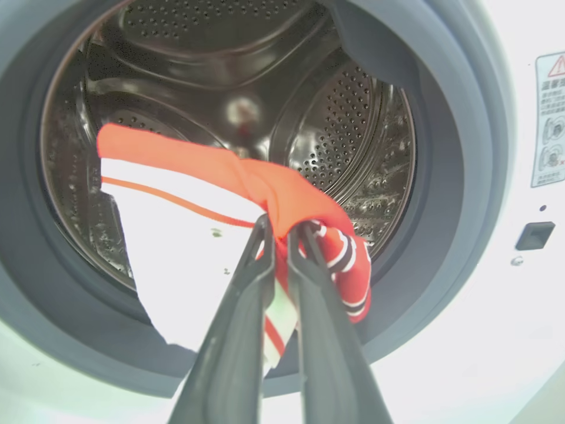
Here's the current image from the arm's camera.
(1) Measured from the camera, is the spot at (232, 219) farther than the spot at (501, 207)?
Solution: No
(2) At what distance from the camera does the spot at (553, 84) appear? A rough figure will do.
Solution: Close to 15 centimetres.
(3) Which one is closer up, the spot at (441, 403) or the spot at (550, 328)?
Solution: It's the spot at (550, 328).
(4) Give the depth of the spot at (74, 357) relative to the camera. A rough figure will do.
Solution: Close to 23 centimetres.
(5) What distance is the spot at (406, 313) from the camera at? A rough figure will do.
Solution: It's roughly 23 centimetres from the lens.
